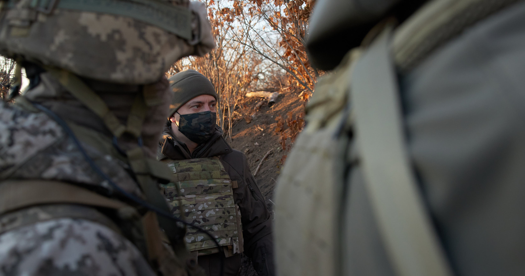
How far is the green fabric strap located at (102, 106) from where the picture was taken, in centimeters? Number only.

60.7

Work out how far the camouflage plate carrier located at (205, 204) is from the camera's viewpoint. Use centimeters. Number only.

120.7

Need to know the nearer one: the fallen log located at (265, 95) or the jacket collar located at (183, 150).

jacket collar

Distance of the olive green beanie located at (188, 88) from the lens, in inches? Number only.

52.5

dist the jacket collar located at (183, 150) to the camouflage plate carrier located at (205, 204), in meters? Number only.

0.210

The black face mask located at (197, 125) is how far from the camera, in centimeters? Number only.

128.5

